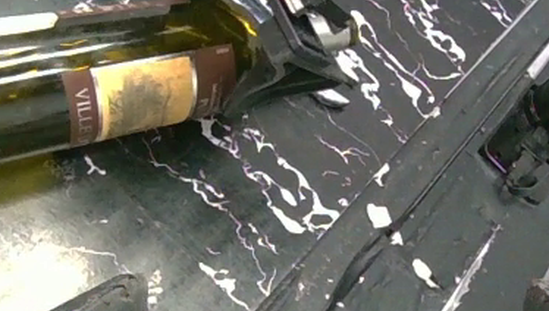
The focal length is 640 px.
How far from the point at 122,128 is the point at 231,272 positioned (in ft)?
0.358

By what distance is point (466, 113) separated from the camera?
552mm

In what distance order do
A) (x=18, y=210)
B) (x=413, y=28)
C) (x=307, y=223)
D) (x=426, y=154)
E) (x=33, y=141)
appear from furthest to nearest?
(x=413, y=28), (x=426, y=154), (x=307, y=223), (x=18, y=210), (x=33, y=141)

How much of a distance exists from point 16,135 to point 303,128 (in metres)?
0.205

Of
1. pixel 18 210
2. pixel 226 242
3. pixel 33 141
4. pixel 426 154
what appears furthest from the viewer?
pixel 426 154

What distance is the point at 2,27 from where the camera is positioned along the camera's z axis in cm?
33.9

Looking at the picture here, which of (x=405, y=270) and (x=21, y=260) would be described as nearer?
(x=21, y=260)

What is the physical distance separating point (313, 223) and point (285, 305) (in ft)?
0.206

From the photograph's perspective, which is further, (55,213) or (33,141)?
(55,213)

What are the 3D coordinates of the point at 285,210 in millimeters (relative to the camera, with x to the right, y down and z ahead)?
(9, 38, 434)

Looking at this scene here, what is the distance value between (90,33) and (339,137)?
20.0 cm

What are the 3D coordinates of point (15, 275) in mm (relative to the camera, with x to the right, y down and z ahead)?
(-139, 65, 353)

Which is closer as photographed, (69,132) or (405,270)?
(69,132)

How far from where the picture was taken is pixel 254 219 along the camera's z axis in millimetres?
423

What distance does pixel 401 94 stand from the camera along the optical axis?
0.528 meters

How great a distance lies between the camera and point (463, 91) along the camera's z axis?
562 millimetres

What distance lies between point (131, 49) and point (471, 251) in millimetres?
291

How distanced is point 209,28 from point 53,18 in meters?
0.085

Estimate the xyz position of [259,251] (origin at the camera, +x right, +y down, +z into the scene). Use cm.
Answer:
(-0.9, 6.3, 41.2)

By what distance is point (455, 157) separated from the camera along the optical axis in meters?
0.522

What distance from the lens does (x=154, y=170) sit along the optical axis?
41.3 centimetres

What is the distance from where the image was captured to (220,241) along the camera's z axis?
16.01 inches

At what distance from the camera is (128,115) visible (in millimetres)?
362
